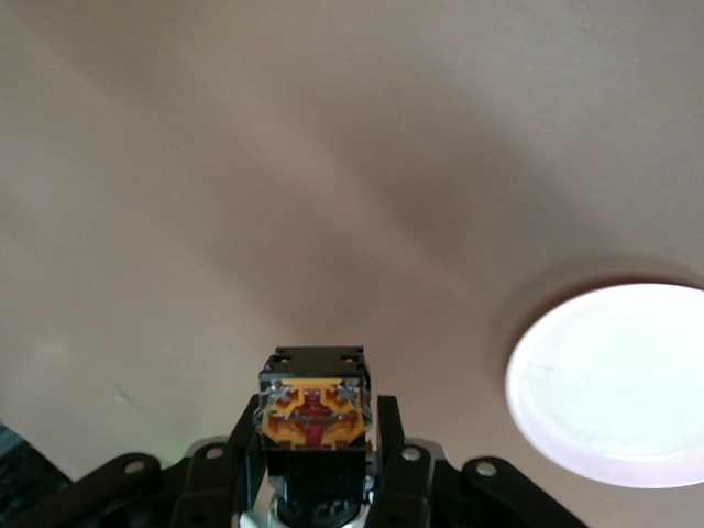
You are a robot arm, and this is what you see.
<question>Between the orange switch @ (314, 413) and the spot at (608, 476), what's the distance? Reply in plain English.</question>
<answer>The distance of the orange switch @ (314, 413) from the spot at (608, 476) is about 350 mm.</answer>
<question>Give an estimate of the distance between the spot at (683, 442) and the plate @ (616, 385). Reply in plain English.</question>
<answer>The distance from the spot at (683, 442) to the plate @ (616, 385) is 70 mm.</answer>
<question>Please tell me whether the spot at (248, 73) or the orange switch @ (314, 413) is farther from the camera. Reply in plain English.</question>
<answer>Between the orange switch @ (314, 413) and the spot at (248, 73), the one that lies farther from the camera is the spot at (248, 73).</answer>
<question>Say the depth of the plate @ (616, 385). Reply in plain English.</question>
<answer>From the viewpoint of this photo, the plate @ (616, 385) is 340 mm away.</answer>
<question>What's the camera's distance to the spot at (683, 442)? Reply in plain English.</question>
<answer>The distance between the lens and the spot at (683, 442) is 339 mm.</answer>
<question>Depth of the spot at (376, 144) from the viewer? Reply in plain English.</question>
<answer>Relative to the camera, the spot at (376, 144) sits at a depth of 328 mm.</answer>
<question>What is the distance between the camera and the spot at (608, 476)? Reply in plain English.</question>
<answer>The distance from the camera to the spot at (608, 476) comes out to 360 mm.</answer>
